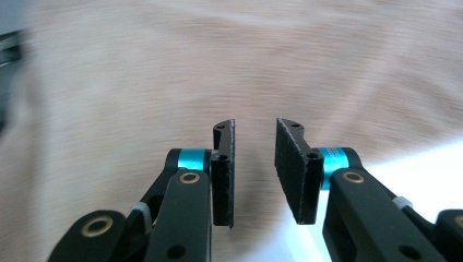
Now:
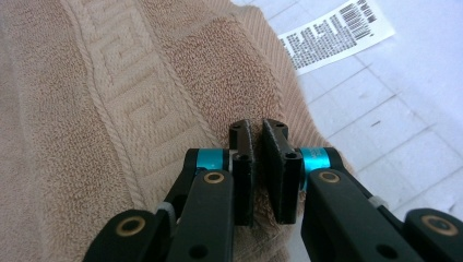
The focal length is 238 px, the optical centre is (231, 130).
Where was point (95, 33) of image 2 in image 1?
[180, 42]
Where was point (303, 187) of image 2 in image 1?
on the gripper
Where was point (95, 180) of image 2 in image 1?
hidden
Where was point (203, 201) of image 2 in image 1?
on the gripper
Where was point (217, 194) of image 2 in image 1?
on the gripper
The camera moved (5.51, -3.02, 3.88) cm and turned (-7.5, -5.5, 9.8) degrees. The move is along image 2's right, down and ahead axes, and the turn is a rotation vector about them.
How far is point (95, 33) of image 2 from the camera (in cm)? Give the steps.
Same point in image 1: (180, 42)
Lens distortion: small
With the camera's turn undone = (180, 42) rotated by (7.5, 5.5, -9.8) degrees = (184, 16)
Disparity in x = 184 - 95 = 89 px
Pixels from centre = 184 - 231 = -47 px
Depth = (focal length * move right - pixels from centre * move ahead) / disparity = (238 * 5.51 - (-47) * 3.88) / 89 = (1311.38 - (-182.36)) / 89 = 1493.74 / 89 = 16.8 cm
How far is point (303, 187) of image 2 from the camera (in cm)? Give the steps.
Same point in image 1: it moves with the camera, so can't triangulate
Depth by eye ≈ 8.0 cm
